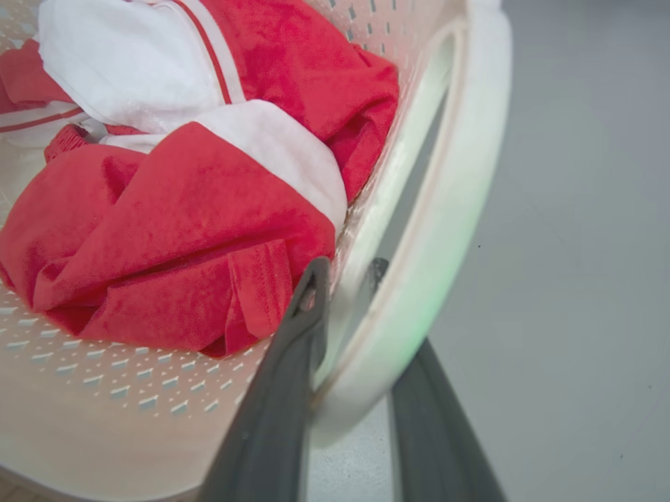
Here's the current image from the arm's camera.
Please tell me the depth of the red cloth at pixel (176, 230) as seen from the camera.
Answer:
0.176m
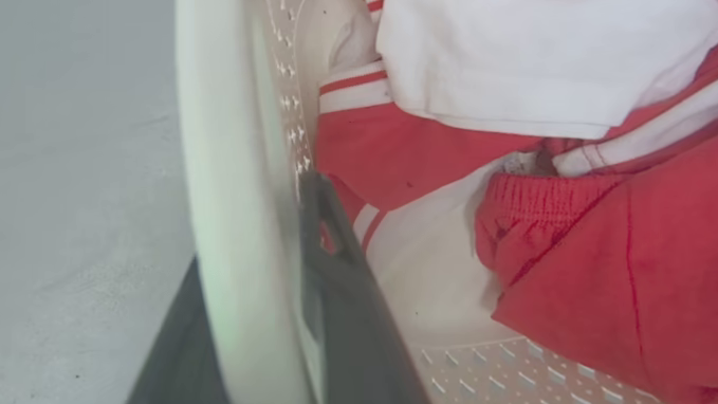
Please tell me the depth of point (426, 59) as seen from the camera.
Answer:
0.250m
